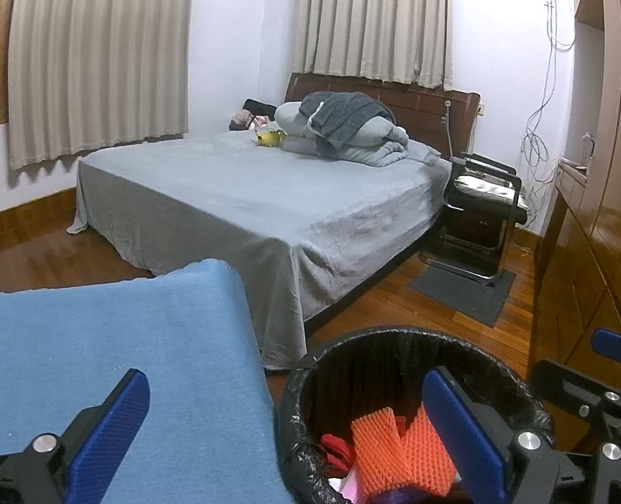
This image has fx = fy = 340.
### What's the distance to the spot at (36, 140) from the camera position? Tell me briefly.
Maybe 1.67 metres.

### The spot at (222, 92) and the spot at (278, 362): which of them is farther from the lens? Answer in a sentence.
The spot at (222, 92) is farther.

### What distance is there between the spot at (116, 184) and the spot at (36, 140)? Tell me briefly.
Looks like 1.05 metres.

### What's the distance to the spot at (286, 118) from the camera position? Tell me briefly.
Somewhere near 1.99 metres.

### Let me know the depth of the spot at (360, 197). Tell me briefly.
Maybe 1.27 metres.

